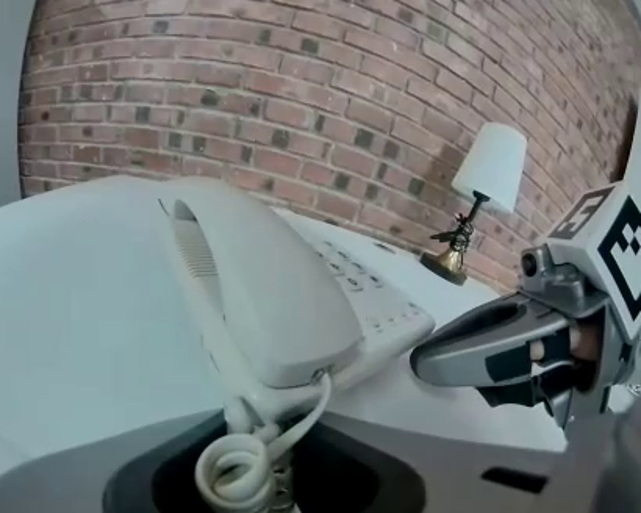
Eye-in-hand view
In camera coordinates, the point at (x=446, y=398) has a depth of 7.8 inches.
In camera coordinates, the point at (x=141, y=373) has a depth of 3.9 inches.
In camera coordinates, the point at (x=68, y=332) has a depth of 3.6 inches.
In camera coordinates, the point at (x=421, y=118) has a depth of 22.4 inches.
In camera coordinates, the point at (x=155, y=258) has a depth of 8.2 inches.
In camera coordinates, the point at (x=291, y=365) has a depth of 3.1 inches.
